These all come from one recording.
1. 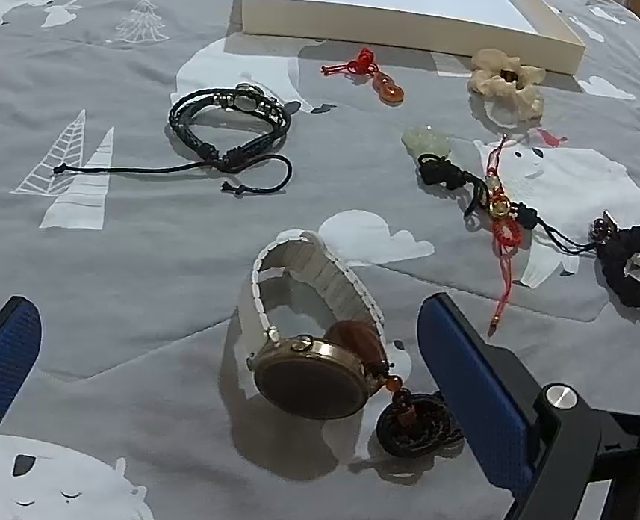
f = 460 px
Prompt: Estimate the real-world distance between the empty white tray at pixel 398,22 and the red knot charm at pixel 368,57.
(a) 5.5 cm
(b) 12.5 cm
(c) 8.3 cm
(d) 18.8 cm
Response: a

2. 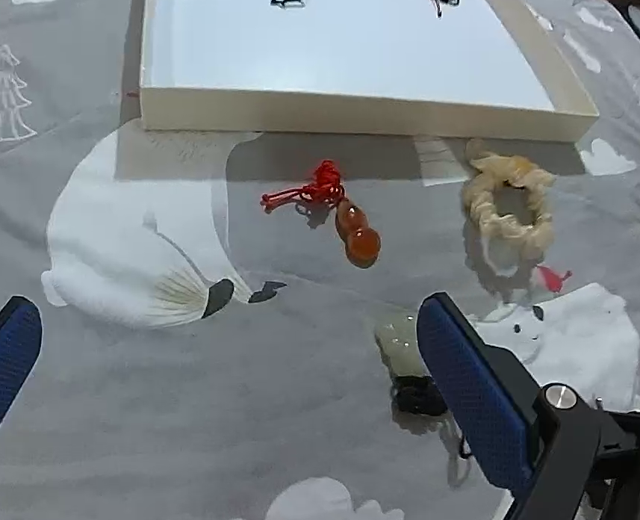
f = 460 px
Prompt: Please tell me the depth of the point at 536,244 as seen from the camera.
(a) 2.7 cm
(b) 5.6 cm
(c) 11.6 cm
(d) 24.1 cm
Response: d

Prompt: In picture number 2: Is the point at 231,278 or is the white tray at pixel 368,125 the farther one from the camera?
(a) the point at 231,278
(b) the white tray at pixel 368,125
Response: b

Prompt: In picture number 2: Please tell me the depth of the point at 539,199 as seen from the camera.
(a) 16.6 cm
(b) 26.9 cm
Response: b

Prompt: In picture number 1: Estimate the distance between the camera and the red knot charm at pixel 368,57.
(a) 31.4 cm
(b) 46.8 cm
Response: a

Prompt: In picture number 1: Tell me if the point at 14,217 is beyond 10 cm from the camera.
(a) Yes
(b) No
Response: a

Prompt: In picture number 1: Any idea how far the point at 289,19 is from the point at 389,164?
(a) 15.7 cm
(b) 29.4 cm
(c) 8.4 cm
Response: a

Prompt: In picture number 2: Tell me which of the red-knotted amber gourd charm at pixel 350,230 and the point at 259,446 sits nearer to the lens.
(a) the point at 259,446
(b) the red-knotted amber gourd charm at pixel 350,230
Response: a

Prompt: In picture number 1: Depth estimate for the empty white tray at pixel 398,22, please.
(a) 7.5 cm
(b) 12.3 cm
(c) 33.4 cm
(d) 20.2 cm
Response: c

